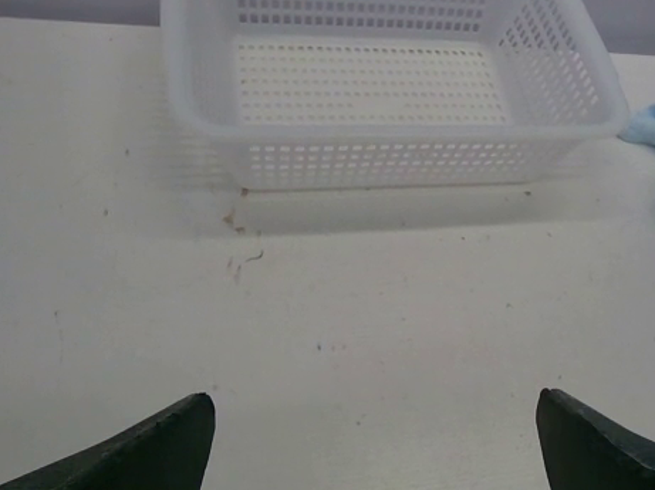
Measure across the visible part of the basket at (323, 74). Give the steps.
Actual size ≈ 34.6 cm
Edge pixels: (168, 75), (615, 75)
Size in the image = 615 - 168 = 447 px
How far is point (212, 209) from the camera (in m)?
0.445
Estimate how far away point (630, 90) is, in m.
0.618
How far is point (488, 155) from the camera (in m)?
0.445
